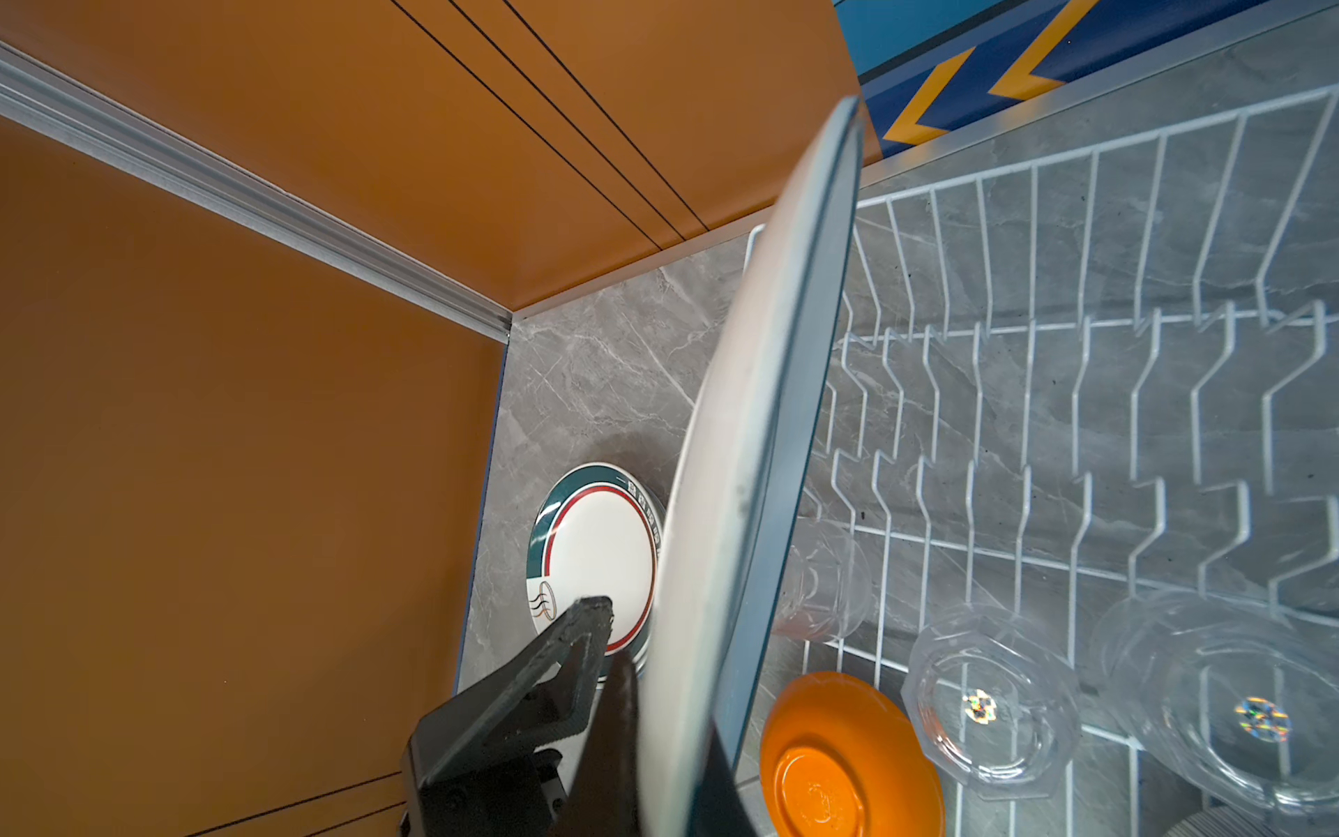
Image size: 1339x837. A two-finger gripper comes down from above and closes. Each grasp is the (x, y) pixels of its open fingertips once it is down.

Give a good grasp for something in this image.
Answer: [[896, 642], [1105, 759]]

